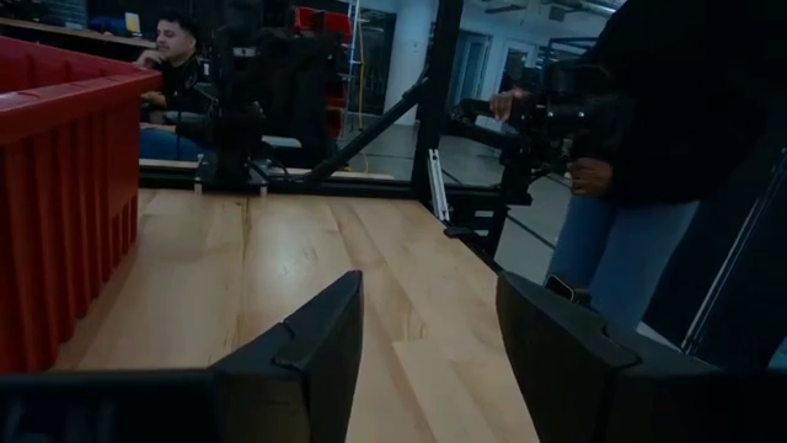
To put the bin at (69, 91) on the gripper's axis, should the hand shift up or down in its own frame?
Up.
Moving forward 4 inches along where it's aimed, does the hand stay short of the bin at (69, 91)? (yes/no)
yes
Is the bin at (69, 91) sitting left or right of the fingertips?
Left.
